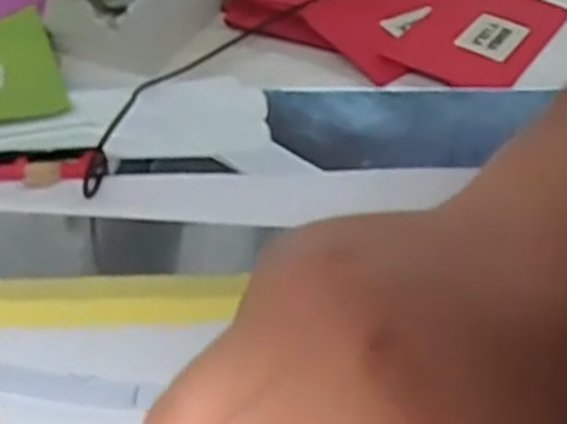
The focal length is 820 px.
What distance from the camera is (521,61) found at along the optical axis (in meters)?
0.510

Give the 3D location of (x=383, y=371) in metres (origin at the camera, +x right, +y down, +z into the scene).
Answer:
(0.021, 0.034, 0.178)

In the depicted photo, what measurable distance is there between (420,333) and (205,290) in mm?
172

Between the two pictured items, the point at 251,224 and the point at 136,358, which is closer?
the point at 136,358

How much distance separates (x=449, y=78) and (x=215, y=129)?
0.165 m

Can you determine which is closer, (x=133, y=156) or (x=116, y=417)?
(x=116, y=417)

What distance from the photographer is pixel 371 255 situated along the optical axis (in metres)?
0.199

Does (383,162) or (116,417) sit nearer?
(116,417)

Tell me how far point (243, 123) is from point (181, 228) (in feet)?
0.247

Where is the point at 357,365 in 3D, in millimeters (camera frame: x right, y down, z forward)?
(16, 33, 179)

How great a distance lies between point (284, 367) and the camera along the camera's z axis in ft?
0.617

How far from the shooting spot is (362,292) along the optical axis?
0.191 m

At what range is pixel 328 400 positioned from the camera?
0.180 meters

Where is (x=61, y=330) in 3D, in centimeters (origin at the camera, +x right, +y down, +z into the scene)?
(-8.7, 4.6, 32.9)

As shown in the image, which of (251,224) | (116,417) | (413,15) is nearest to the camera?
(116,417)

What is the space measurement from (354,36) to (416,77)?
5.1 centimetres

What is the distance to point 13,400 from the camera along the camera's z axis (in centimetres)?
30.5

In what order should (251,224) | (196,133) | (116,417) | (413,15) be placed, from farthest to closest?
(413,15)
(196,133)
(251,224)
(116,417)

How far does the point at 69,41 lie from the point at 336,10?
0.558ft

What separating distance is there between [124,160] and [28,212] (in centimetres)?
5.4

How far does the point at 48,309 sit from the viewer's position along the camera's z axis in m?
0.338

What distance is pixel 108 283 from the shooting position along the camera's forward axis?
1.140 ft

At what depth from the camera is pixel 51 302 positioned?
0.341 metres
